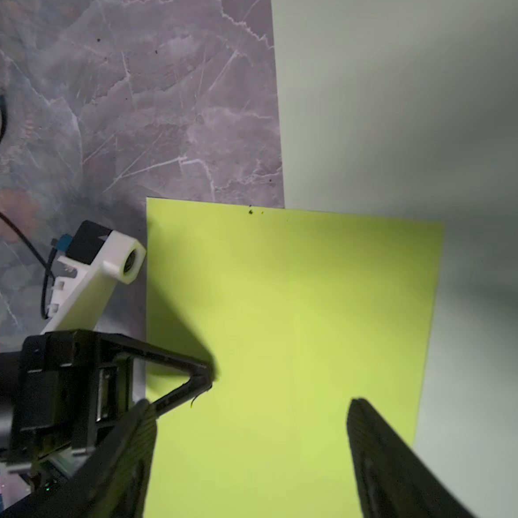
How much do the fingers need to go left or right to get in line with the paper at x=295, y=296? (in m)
It comes to 0.029 metres right.

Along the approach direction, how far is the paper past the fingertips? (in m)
It's 0.079 metres.

